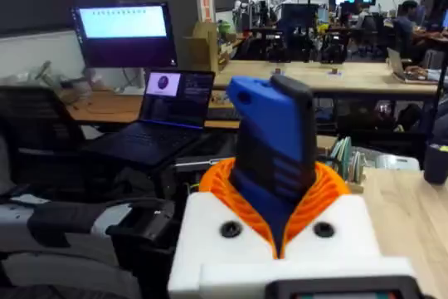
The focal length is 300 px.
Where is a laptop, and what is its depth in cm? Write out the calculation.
Location: (167, 128)
Endpoints: (125, 160), (204, 71)
Apparent size = √((204 - 125)² + (160 - 71)²) = 119 px
True size ≈ 39.8 cm
Depth = focal length · true size / apparent size = 300 · 39.8 / 119 = 100.3 cm
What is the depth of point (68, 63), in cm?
224.3
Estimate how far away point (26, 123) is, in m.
1.408
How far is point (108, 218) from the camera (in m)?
0.362
